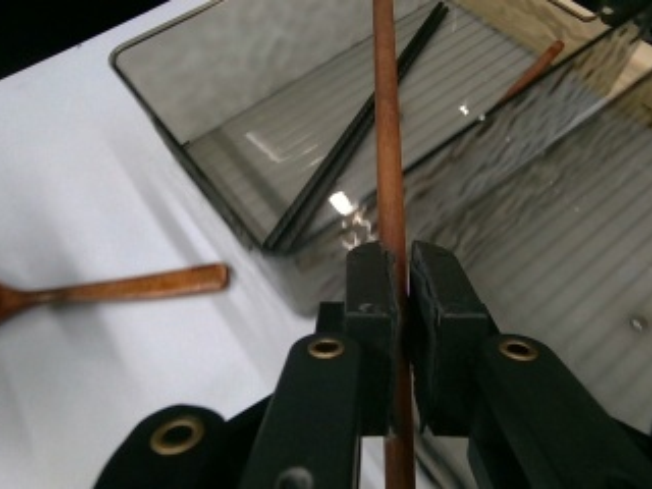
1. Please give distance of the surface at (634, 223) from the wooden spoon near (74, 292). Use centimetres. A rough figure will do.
31
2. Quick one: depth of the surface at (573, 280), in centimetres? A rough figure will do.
22
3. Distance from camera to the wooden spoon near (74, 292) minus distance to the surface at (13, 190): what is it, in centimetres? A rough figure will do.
-5
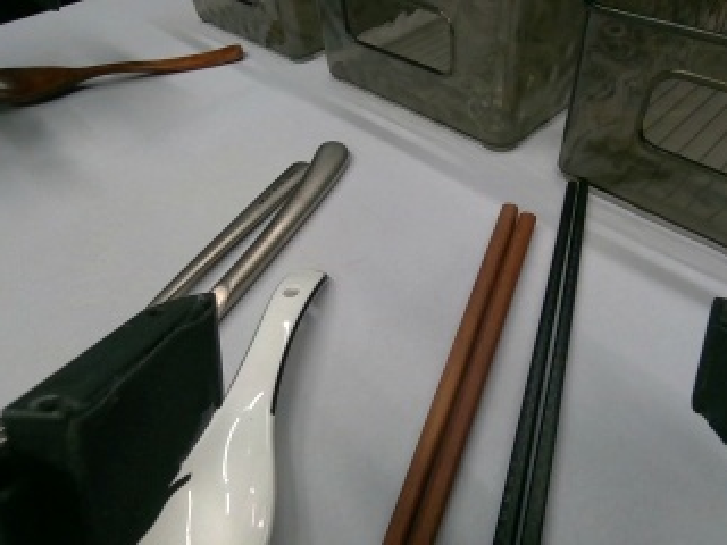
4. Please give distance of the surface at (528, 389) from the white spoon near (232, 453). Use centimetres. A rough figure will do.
9
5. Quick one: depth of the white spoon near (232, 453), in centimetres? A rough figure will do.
15
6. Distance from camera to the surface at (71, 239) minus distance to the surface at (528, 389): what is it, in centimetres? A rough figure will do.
10
